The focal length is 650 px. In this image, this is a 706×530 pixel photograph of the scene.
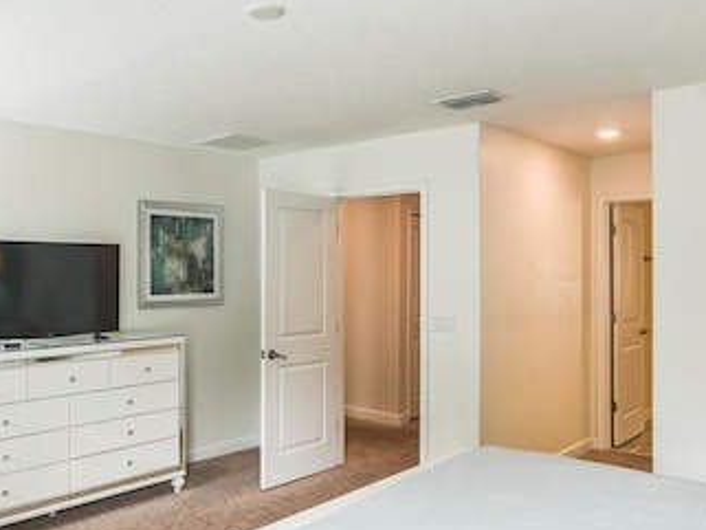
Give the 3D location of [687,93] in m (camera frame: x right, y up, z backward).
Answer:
(1.69, 0.88, -3.57)

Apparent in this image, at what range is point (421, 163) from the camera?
14.6ft

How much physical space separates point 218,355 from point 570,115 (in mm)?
2987

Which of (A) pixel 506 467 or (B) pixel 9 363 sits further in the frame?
(B) pixel 9 363

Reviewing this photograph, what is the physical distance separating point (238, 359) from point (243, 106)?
89.2 inches

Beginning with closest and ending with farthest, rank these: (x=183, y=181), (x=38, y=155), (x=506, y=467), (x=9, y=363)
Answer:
(x=506, y=467) → (x=9, y=363) → (x=38, y=155) → (x=183, y=181)

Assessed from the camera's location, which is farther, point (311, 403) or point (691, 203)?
point (311, 403)

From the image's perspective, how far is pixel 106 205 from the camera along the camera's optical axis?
4291 millimetres

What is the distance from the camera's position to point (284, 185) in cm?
523

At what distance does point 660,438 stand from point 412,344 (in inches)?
116

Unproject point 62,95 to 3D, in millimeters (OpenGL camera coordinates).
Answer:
(-1555, 904, -3302)

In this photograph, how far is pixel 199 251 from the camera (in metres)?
4.85

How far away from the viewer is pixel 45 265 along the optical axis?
3710mm

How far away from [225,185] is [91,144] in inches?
46.2

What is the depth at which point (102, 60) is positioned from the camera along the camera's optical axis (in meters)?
2.77

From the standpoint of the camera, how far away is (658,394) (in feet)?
12.0

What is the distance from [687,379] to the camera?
140 inches

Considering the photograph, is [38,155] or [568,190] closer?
[38,155]

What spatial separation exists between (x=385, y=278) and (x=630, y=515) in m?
4.25

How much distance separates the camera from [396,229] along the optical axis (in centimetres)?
623

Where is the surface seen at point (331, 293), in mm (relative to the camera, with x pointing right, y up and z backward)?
(-185, -214, -4823)

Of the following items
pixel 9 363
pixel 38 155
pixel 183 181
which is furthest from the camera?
pixel 183 181

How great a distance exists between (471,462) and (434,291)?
1.84 meters
